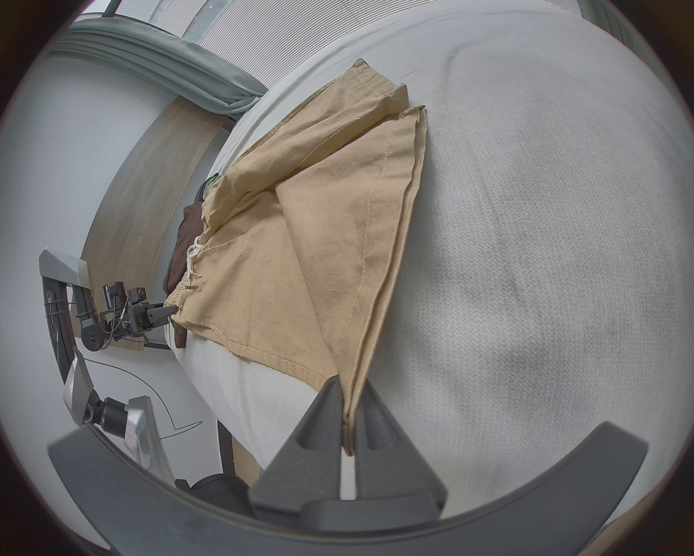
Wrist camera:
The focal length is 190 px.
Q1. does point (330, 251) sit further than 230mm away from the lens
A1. no

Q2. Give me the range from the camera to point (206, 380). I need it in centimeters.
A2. 24.8cm, roughly.

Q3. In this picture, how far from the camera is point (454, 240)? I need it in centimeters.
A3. It's about 9.5cm away.

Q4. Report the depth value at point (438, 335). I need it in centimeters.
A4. Close to 8.9cm.

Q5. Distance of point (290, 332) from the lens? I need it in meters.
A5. About 0.146m from the camera.

